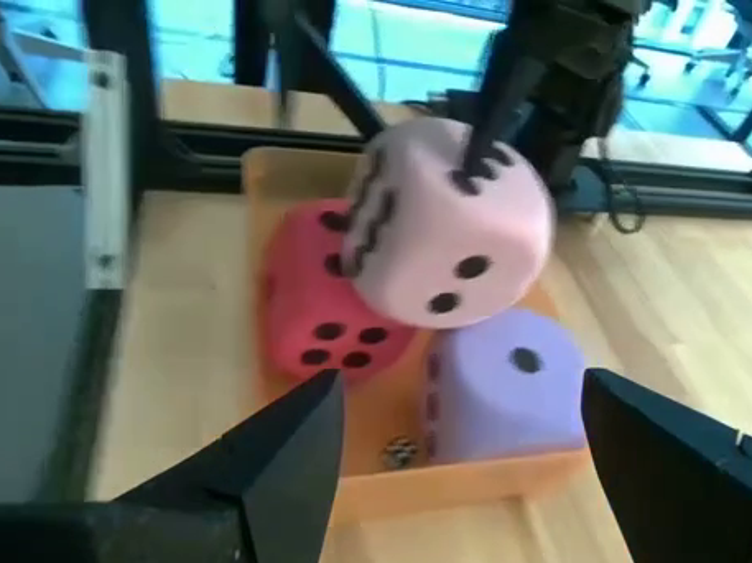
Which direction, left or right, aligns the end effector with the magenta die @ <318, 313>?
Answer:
left
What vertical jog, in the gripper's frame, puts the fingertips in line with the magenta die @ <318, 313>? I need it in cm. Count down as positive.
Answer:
4.8
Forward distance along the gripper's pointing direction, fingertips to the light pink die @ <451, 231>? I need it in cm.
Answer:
12.4
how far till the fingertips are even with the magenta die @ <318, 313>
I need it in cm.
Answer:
15.2
